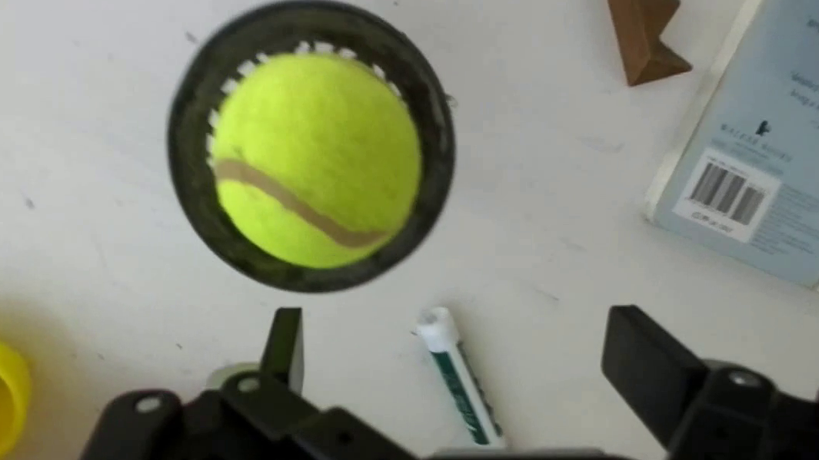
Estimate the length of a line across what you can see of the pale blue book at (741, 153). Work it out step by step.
Physical span: about 13.0 cm
Edge pixels: (741, 8), (741, 262)
Span in pixels = 262 - 8 = 254 px
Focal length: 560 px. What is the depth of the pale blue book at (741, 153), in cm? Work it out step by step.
Distance from the camera = focal length * physical span / span in pixels = 560 * 13.0 / 254 = 28.7 cm
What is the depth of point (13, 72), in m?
0.245
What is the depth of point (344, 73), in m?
0.152
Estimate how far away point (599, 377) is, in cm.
32.8
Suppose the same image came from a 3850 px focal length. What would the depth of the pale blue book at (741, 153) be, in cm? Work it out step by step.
Distance from the camera = focal length * physical span / span in pixels = 3850 * 13.0 / 254 = 197.0 cm
